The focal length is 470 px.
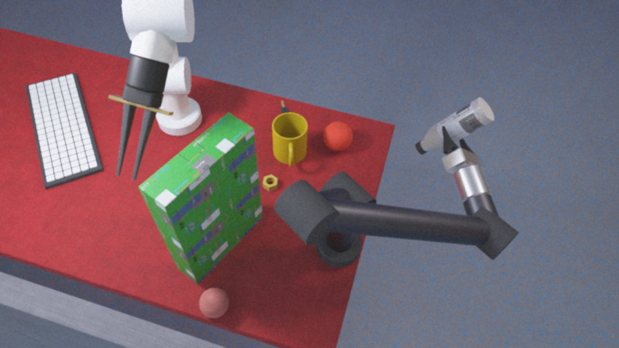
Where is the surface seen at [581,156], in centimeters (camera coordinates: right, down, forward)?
(138.3, -9.0, 236.6)

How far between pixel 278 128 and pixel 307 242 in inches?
18.15

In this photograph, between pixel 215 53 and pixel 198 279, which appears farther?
pixel 215 53

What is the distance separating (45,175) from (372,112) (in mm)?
1740

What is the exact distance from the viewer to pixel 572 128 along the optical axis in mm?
2476

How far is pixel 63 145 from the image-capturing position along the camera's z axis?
112.7cm

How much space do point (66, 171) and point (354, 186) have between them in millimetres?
692

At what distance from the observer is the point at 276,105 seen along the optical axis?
124.6 cm

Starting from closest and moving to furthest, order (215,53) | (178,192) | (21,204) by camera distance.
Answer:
(178,192), (21,204), (215,53)

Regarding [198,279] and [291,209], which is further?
[198,279]

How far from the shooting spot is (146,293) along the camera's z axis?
939 millimetres

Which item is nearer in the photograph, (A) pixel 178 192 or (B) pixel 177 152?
(A) pixel 178 192

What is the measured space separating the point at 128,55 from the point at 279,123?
6.352ft

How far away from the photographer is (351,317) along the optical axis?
6.079 ft

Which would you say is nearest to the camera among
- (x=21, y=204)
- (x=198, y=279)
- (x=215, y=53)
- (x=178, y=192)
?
(x=178, y=192)

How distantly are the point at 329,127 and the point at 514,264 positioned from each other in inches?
51.70

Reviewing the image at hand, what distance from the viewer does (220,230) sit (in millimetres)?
900

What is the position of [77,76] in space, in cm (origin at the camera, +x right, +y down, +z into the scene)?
(-63.4, -26.5, 126.8)

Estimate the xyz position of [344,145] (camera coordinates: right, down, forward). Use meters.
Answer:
(0.084, -0.069, 1.125)

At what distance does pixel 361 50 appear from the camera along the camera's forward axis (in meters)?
2.785

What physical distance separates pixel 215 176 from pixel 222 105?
1.655ft

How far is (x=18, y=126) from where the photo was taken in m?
1.178

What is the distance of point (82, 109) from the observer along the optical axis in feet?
3.933
